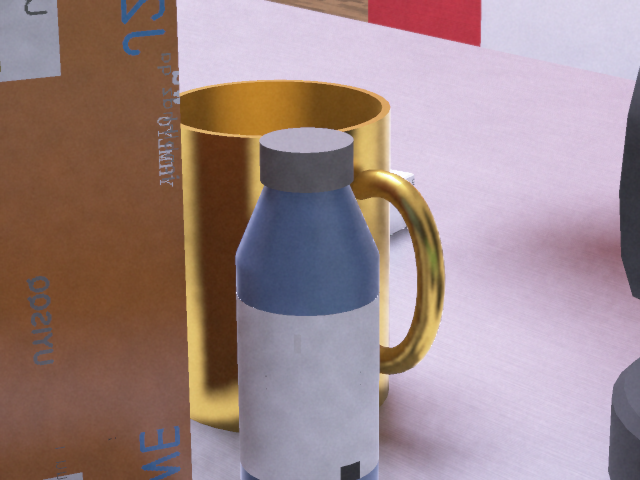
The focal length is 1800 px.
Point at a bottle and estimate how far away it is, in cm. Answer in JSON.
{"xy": [308, 317], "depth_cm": 56.8}
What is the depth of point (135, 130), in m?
0.563
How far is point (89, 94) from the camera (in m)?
0.554
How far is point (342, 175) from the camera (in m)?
0.567
